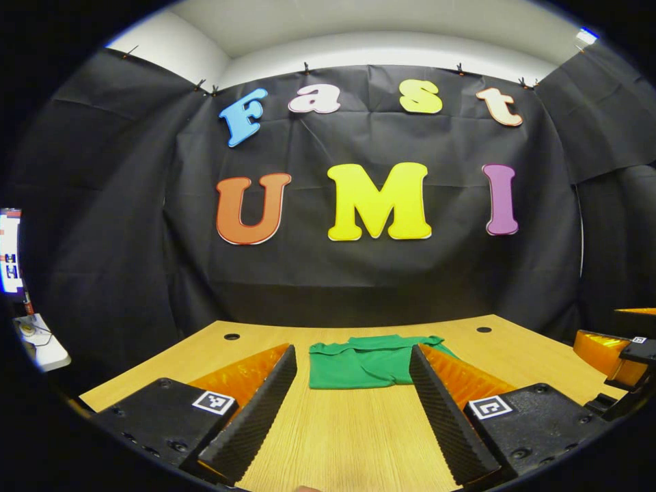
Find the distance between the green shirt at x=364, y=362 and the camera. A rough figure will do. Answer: 46 centimetres, roughly.
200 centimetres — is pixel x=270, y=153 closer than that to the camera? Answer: yes
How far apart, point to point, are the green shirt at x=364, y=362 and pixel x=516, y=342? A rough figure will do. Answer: 46 centimetres or so.
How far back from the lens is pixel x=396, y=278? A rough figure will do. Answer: 71 centimetres, roughly.
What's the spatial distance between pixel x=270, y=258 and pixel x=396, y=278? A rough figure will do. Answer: Somewhere around 44 centimetres.
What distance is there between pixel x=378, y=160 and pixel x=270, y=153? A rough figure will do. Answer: It's about 42 centimetres.
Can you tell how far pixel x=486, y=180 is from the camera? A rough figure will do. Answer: Its depth is about 67 centimetres.
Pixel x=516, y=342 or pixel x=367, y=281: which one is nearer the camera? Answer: Pixel x=516, y=342, I think.
